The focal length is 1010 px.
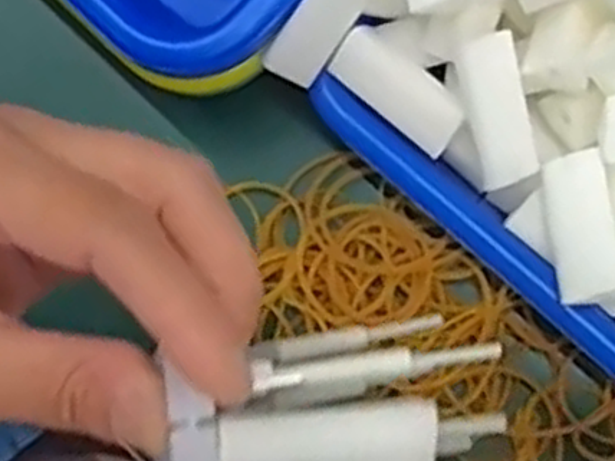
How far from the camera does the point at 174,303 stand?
0.677 feet

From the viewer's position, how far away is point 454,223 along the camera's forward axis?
317 millimetres

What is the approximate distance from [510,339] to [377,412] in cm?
13.2

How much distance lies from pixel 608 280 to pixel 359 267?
8.1 centimetres

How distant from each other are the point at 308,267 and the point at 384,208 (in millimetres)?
32

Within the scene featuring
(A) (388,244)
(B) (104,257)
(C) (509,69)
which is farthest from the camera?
(A) (388,244)

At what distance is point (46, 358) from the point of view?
21.8 cm

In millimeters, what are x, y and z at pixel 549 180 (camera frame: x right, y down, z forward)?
(75, -16, 305)

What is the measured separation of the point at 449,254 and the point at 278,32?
9.0 centimetres

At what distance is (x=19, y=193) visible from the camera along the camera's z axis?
20.8 centimetres

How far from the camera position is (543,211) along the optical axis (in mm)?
308

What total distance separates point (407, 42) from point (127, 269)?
0.508ft

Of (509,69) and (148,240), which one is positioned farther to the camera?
(509,69)

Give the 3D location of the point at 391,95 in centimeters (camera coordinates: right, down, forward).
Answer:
(2.7, -4.3, 31.6)

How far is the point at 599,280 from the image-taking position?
290 millimetres

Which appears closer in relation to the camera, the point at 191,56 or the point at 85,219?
the point at 85,219

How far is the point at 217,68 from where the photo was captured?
12.40 inches

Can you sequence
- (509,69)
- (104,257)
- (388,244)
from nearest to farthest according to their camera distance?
(104,257)
(509,69)
(388,244)

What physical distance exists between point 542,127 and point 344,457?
0.470 ft

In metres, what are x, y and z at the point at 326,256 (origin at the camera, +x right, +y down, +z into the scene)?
(0.007, 0.008, 0.331)

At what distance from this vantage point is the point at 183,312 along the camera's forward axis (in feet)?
0.68

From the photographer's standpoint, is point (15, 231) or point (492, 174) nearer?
point (15, 231)

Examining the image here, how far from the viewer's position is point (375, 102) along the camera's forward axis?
12.54 inches
